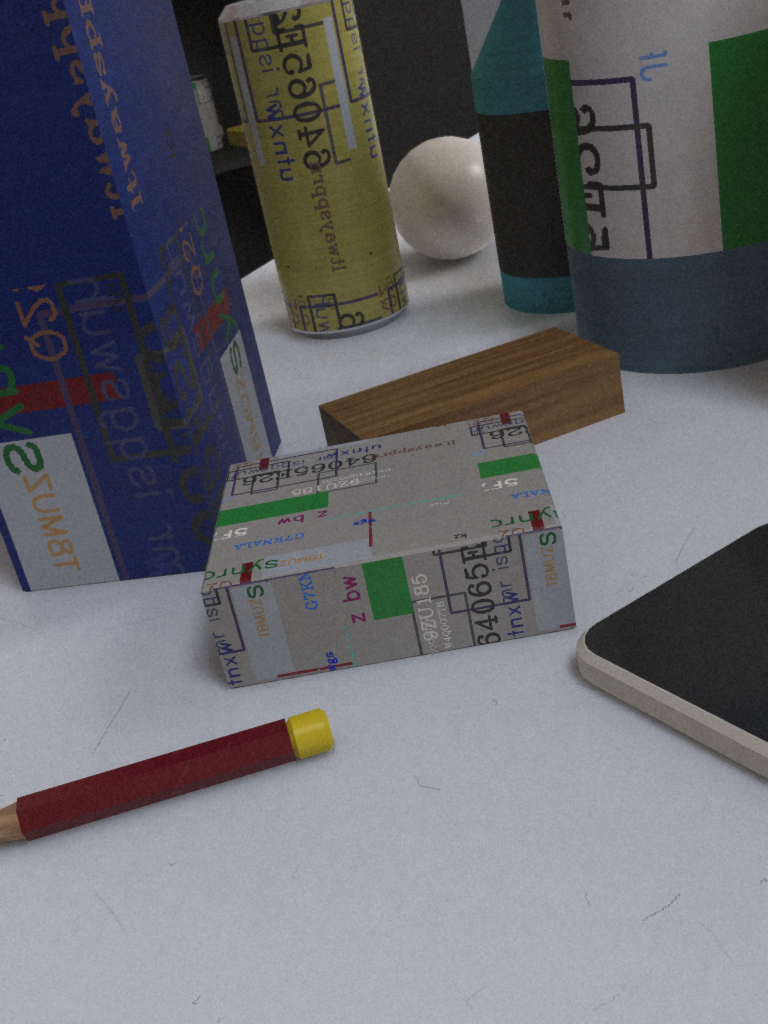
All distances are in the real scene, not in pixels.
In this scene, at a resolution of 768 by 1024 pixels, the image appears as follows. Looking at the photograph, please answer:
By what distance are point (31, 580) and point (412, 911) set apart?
18.2 centimetres

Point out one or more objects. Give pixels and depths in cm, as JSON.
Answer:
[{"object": "box", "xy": [385, 552], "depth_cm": 27.4}, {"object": "ball", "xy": [442, 199], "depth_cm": 55.3}]

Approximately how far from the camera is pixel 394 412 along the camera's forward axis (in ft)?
1.22

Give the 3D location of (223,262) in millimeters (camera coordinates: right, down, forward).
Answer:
(-50, -77, 377)

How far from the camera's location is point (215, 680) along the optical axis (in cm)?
29.2

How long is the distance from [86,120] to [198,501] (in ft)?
0.34

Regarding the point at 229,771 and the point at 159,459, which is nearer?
the point at 229,771

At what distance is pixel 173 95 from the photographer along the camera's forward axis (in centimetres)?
34.8

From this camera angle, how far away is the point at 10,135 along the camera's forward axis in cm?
29.3

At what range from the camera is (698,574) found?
0.28 metres

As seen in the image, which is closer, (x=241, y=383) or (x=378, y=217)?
(x=241, y=383)

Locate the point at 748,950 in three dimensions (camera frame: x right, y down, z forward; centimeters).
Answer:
(5.7, 6.9, 19.2)

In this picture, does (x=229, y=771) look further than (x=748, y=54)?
No

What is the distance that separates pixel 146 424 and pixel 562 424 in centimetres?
13.1

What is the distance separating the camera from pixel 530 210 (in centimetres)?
47.1

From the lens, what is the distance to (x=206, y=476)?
0.34 meters

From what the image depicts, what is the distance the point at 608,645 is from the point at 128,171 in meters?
0.17

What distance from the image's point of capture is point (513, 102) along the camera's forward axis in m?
0.45
